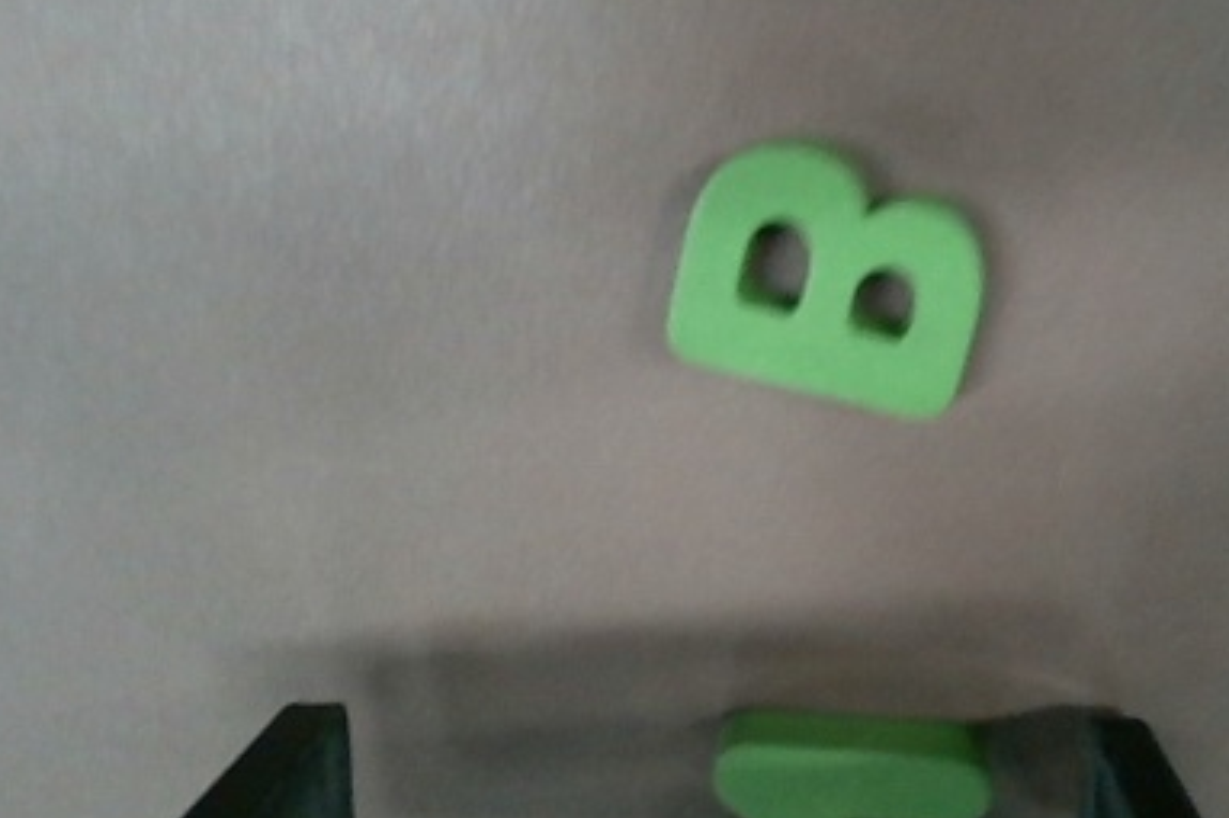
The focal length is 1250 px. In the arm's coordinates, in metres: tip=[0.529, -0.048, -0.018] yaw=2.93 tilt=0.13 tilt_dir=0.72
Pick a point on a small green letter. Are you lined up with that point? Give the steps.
Small green letter: pixel (819, 341)
Going straight down, the gripper lands at: (718, 775)
Gap right in the picture ≈ 0.016 m
Gap up in the picture ≈ 0.064 m
Picture right, in the arm's axes = (cos(yaw), sin(yaw)) = (cos(2.93), sin(2.93)) = (-0.978, 0.210)
Picture up, in the arm's axes = (-sin(yaw), cos(yaw)) = (-0.210, -0.978)
Move = gap right × picture right + gap up × picture up = 0.016 × (-0.978, 0.210) + 0.064 × (-0.210, -0.978) = (-0.029, -0.059) m
Target = tip + move = (0.529, -0.048) + (-0.029, -0.059) = (0.500, -0.107) m
Distance to move = √((-0.029)² + (-0.059)²) = 0.066 m
Lined up (within 0.02 m)? 0.066 ≥ 0.02, so no
